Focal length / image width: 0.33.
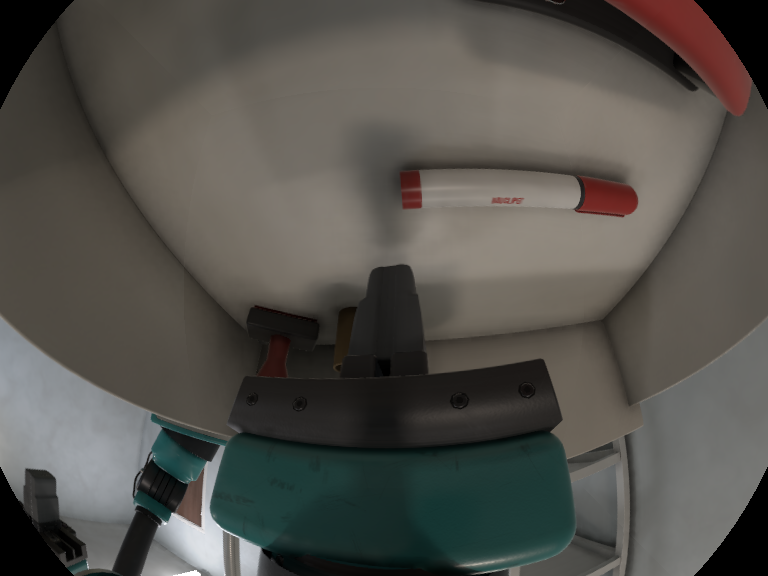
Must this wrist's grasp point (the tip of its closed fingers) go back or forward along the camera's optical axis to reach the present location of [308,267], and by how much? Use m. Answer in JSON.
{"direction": "forward", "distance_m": 0.028}

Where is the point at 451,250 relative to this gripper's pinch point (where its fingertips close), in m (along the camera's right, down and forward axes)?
(0.033, -0.026, 0.015)

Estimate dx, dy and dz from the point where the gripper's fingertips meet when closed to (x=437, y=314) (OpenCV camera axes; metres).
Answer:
(0.037, 0.018, 0.073)

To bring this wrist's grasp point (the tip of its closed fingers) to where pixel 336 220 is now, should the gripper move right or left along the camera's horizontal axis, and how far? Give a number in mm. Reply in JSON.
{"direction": "left", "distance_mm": 31}

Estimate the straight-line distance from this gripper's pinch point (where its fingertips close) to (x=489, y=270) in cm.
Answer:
7.1

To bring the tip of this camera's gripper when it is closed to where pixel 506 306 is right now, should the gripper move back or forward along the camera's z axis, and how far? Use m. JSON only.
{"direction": "forward", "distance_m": 0.064}

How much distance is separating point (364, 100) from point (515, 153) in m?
0.069

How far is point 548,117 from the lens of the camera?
0.251ft

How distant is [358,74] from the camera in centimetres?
7.1

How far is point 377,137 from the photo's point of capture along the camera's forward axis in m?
0.093

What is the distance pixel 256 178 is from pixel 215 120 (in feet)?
0.120

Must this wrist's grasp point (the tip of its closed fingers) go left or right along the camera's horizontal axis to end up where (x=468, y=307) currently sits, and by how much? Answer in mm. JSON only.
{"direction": "right", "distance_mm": 61}

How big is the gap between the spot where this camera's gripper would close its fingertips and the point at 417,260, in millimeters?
33

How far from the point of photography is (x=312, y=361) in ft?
0.807

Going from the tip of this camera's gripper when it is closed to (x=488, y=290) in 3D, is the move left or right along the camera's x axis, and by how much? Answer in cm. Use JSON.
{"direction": "right", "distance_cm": 7.1}

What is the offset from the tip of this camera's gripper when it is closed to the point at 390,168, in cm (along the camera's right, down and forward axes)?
(-0.4, -5.6, -2.6)

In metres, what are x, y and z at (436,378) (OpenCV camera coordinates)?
(0.014, 0.024, 0.063)

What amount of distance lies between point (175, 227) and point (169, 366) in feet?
0.315

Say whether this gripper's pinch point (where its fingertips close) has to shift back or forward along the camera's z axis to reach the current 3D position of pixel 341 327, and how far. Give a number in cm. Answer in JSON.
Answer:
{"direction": "forward", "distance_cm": 5.6}

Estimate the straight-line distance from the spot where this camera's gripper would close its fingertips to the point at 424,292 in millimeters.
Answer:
54
